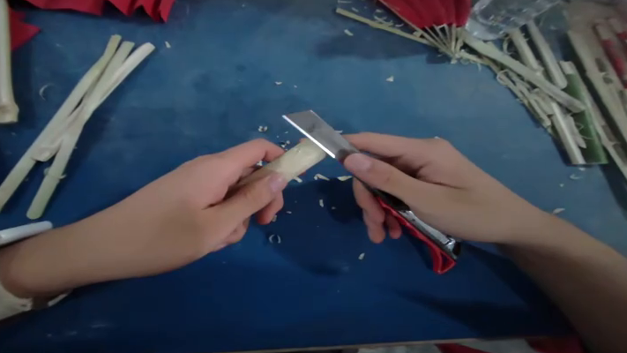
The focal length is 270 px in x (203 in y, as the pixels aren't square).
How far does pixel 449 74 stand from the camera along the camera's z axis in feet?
1.152

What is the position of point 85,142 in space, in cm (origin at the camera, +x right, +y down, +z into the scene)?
(-18.5, -3.6, 19.3)

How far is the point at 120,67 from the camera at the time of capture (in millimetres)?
215

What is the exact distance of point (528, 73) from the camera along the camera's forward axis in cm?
38.5

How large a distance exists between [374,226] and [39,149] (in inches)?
10.55

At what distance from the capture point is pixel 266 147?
180 mm

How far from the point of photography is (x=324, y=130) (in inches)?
7.40

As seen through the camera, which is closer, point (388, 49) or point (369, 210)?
point (369, 210)

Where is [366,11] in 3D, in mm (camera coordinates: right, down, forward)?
(64, -275, 347)

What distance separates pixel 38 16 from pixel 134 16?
0.281 feet

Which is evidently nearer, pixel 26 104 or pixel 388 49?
pixel 26 104

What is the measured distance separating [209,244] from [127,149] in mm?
137

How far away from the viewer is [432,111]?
0.322 meters

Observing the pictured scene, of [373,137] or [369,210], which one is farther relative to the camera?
[369,210]

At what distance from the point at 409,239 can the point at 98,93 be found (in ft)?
1.043

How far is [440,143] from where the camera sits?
0.632 feet

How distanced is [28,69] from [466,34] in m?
0.497

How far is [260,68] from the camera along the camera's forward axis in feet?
0.876

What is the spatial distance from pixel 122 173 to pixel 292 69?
0.692 ft

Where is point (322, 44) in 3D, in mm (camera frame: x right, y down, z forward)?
(9, -199, 307)

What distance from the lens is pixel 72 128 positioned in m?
0.188
